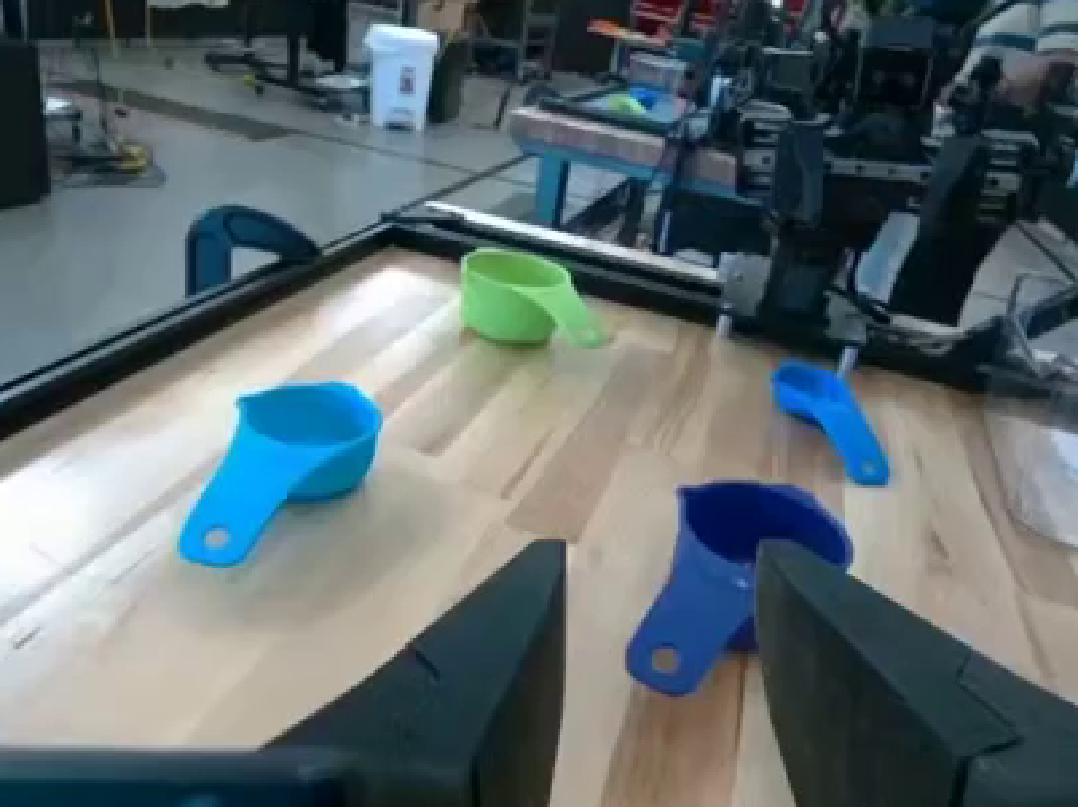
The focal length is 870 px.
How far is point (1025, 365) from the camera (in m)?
0.54
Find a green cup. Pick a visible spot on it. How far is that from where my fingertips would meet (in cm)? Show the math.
Where the fingertips would meet: at (673, 582), depth ≈ 11.0 cm
Green cup: at (524, 304), depth ≈ 61.4 cm
Ahead = object depth - fingertip depth = 61.4 - 11.0 = 50.4 cm
Right of the fingertips ≈ -5.8 cm
Down from the fingertips ≈ -10.8 cm
Straight-line distance = √(ahead² + right² + down²) = √(50.4² + (-5.8)² + (-10.8)²) = 51.9 cm
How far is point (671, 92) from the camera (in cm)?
247.4
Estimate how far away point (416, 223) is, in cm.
81.3
